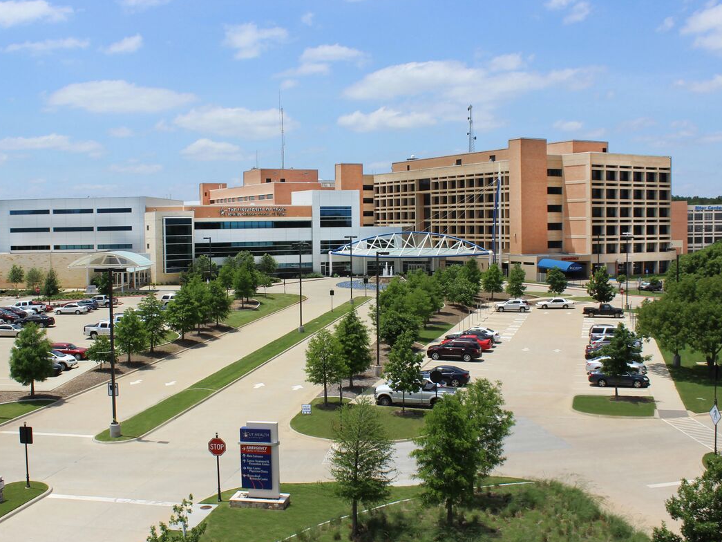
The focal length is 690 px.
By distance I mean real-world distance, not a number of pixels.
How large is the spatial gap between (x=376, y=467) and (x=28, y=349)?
23.4m

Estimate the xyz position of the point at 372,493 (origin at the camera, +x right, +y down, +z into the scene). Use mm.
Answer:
(321, 6461, 20102)

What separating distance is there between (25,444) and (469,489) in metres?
16.1

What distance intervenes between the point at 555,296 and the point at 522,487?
54815 millimetres

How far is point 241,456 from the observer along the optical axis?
22651 mm

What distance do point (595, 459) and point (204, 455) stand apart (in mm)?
15120

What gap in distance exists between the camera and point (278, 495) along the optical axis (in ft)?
73.0

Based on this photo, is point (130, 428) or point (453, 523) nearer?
point (453, 523)

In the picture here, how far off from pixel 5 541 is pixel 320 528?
8.97 m

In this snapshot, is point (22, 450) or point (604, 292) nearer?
point (22, 450)

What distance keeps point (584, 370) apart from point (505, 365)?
4.70m

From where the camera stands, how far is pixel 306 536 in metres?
19.6

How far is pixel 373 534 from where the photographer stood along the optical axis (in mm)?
20069

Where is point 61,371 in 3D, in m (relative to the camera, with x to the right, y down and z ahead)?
(-18.34, 6.16, 42.31)

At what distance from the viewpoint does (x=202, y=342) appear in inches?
2046

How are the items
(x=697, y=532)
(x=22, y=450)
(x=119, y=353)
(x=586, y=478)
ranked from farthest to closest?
(x=119, y=353), (x=22, y=450), (x=586, y=478), (x=697, y=532)

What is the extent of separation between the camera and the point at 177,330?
52564 mm

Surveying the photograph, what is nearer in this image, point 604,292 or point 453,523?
point 453,523

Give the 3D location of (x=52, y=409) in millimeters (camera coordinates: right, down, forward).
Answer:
(-15502, 6958, 34718)

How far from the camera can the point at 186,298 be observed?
168ft

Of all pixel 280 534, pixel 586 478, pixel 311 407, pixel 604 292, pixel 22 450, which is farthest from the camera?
pixel 604 292

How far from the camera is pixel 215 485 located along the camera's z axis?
78.6 ft

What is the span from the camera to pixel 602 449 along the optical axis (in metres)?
27.2
